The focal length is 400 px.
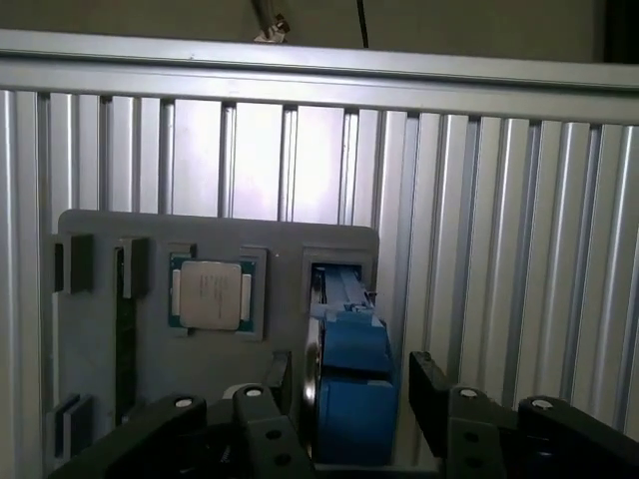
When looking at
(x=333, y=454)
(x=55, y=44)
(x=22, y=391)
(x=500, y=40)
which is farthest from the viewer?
(x=500, y=40)

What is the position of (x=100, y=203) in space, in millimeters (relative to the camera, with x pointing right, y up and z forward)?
(-142, 27, 253)

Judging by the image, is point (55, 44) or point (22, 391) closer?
point (55, 44)

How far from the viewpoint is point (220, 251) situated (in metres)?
0.244

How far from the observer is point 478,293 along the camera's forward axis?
0.858 feet

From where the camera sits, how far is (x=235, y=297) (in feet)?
0.778

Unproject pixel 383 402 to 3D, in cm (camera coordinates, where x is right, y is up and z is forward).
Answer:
(1.8, -4.4, 11.0)

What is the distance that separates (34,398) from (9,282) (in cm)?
8.1

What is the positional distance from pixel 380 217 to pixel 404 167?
1.41 inches

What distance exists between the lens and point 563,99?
0.828 feet

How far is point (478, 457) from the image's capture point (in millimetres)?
77

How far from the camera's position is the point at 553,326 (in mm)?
264

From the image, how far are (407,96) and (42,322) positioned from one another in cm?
28.3

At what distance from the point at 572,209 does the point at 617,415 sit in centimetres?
14.8

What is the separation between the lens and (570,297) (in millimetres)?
263

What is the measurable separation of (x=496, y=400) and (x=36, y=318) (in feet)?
1.033

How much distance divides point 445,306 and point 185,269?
16.8 centimetres

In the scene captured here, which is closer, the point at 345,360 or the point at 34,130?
the point at 345,360

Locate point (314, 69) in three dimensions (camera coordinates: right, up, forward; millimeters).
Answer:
(-4, 109, 245)

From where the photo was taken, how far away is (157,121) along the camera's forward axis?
248 millimetres

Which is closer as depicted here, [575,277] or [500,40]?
[575,277]

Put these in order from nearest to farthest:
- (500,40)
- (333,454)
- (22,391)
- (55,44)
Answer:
(333,454)
(55,44)
(22,391)
(500,40)

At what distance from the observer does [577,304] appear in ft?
0.866
